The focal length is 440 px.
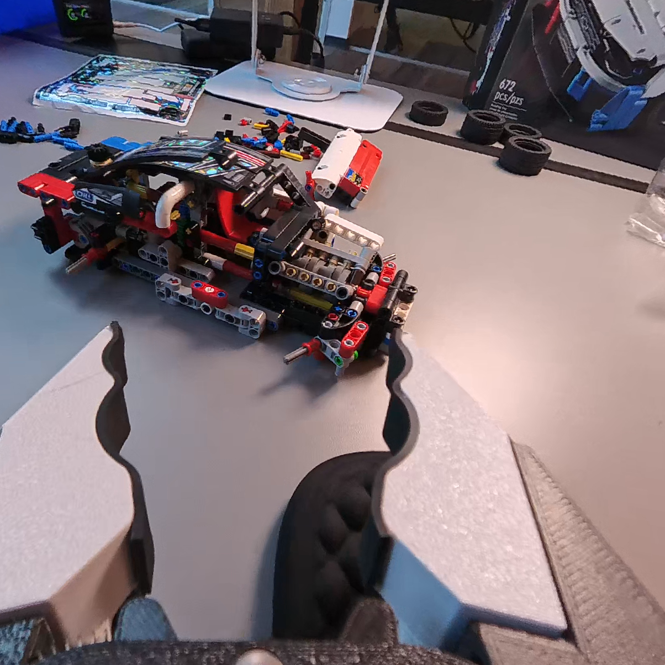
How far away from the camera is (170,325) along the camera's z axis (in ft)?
0.828

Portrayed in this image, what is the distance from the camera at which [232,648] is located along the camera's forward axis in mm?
48

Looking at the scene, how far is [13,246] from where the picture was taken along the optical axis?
275 mm

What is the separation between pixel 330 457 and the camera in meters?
0.211

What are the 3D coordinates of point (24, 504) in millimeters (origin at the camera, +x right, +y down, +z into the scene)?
(-52, 29, 64)

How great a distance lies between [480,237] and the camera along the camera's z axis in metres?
0.393

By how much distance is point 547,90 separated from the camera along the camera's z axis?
1.883ft

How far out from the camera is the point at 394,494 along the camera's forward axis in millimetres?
77

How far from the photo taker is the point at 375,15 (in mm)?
3876

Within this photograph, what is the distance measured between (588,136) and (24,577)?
0.666 meters

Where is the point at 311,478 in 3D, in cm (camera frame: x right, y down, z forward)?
(-1.0, 6.3, 18.4)

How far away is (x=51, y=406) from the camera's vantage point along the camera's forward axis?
8.6 cm

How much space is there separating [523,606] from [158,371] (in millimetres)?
203

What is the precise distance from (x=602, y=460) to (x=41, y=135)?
496 millimetres

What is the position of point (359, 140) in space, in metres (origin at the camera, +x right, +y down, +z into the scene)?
(0.018, -0.176, 0.444)
